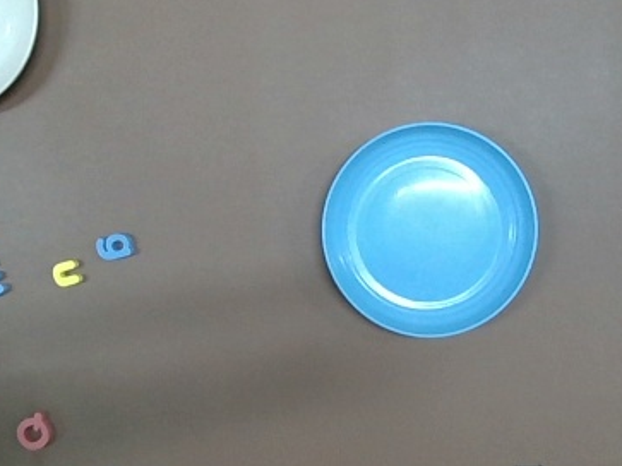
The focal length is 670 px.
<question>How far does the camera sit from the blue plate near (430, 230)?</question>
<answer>I'd say 61.8 cm.</answer>
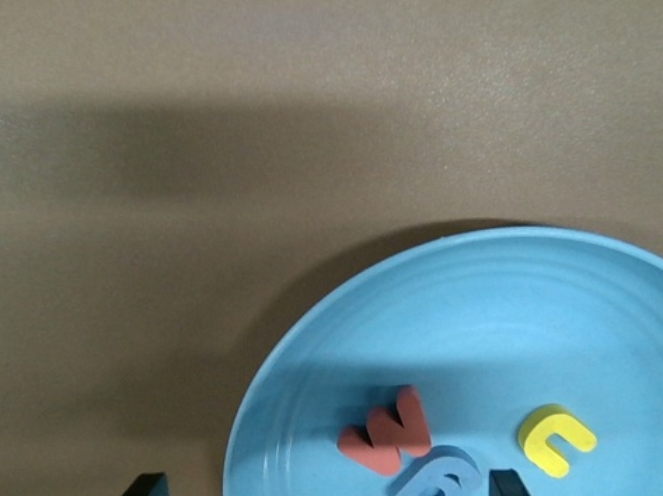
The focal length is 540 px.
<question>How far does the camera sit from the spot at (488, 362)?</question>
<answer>I'd say 19.2 cm.</answer>
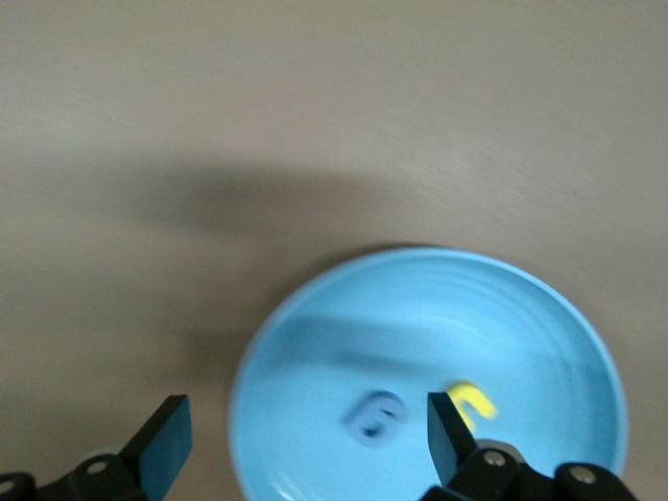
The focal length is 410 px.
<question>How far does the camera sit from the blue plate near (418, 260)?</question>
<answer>I'd say 19.5 cm.</answer>
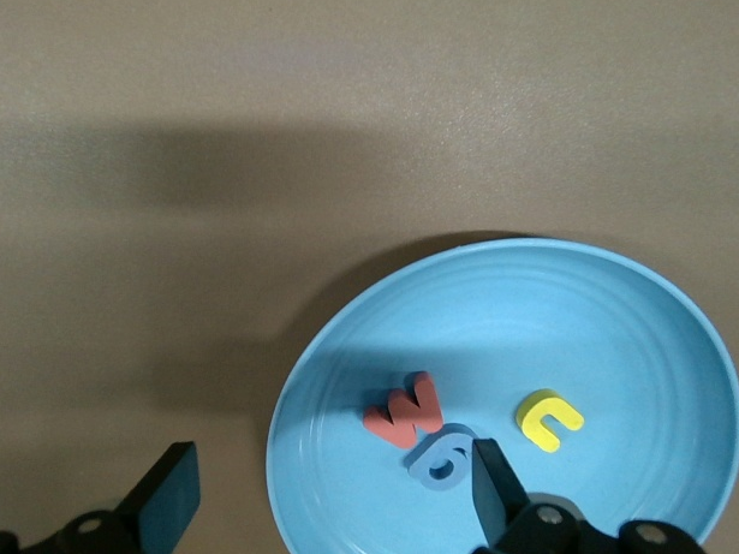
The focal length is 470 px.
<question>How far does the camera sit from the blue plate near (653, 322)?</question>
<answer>I'd say 18.7 cm.</answer>
